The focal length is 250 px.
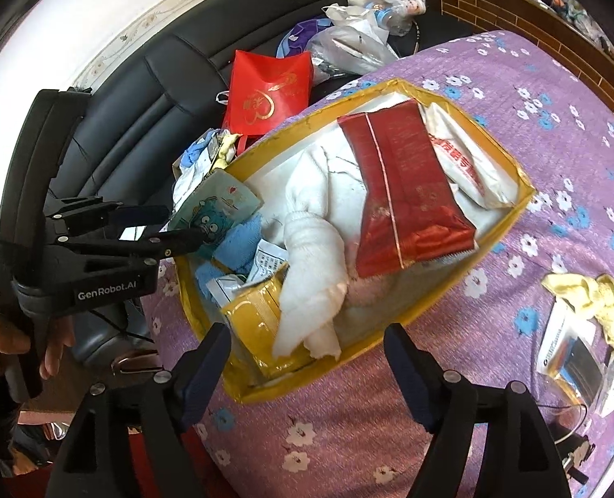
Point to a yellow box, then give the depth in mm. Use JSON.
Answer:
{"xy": [409, 314], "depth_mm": 143}

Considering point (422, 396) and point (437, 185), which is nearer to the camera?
point (422, 396)

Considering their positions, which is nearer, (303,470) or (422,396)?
(422,396)

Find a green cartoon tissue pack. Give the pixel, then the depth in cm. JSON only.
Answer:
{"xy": [218, 207], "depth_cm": 21.2}

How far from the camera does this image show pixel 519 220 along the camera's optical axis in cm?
16.9

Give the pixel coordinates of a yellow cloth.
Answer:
(593, 302)

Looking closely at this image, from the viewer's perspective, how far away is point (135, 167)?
770mm

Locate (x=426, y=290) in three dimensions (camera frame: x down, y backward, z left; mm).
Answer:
(30, -167, -88)

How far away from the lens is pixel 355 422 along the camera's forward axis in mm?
162

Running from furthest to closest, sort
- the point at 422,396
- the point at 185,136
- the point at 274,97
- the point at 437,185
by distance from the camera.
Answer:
the point at 185,136, the point at 274,97, the point at 437,185, the point at 422,396

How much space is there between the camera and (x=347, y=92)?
26.5 cm

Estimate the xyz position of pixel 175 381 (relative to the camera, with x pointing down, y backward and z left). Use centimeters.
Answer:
(4.5, -6.8, 4.5)

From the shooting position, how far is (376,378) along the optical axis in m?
0.171

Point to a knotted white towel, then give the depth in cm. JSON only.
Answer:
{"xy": [310, 260], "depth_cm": 16.0}

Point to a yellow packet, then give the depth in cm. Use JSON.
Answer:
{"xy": [255, 314], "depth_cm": 17.2}

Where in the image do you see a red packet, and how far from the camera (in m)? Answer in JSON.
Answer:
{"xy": [399, 196], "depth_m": 0.156}

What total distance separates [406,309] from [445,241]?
5.3 cm

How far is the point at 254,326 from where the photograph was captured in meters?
0.173

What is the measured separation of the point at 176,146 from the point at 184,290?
845mm

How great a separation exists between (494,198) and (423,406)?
0.502 feet

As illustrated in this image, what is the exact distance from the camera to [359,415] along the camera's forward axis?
16.4cm

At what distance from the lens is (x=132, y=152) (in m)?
0.739

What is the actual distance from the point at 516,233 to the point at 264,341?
234 mm
